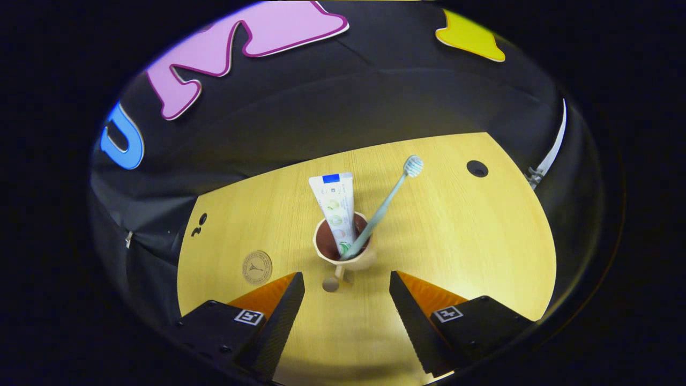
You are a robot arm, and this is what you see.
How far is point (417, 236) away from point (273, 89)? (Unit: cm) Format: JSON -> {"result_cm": 38.1}
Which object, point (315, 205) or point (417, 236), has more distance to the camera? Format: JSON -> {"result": "point (315, 205)"}
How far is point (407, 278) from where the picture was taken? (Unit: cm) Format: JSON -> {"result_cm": 11.8}
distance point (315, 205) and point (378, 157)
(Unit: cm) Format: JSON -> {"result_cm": 19.8}
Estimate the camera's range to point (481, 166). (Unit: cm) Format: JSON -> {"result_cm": 30.4}
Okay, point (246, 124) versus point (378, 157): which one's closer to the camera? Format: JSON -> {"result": "point (246, 124)"}
